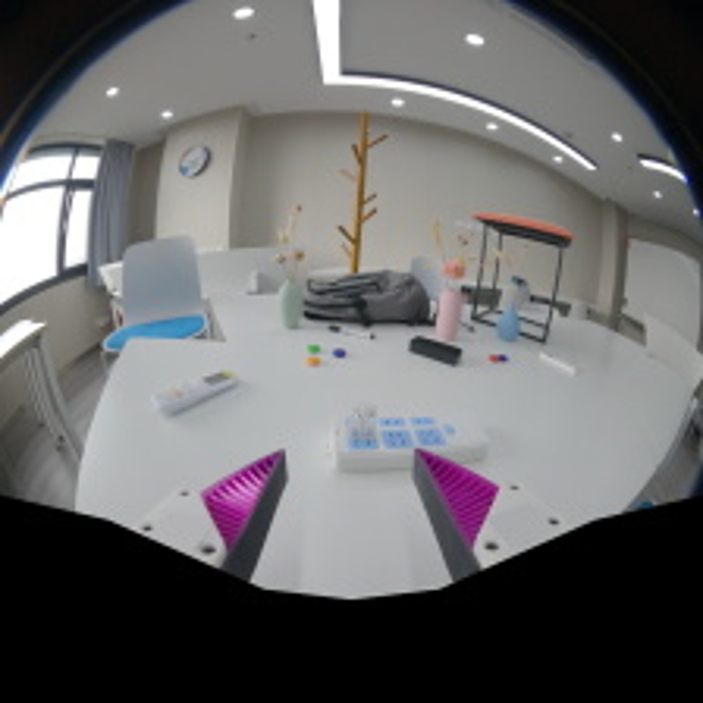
From where the camera stands, is the black block at x=437, y=349 or the wall clock at x=193, y=158 closer? Answer in a sentence. -> The black block is nearer.
Please tell me the depth of the white table at x=566, y=425 as seen from the camera. Answer in a sentence. -> It's 0.39 metres away.
depth check: the point at x=456, y=224 vs the white remote at x=199, y=393, which is farther
Answer in a sentence. -> The point at x=456, y=224 is the more distant one.
Given the point at x=224, y=246 and the point at x=199, y=349, return the one closer to the camera. Answer in a sentence. -> The point at x=199, y=349 sits closer.
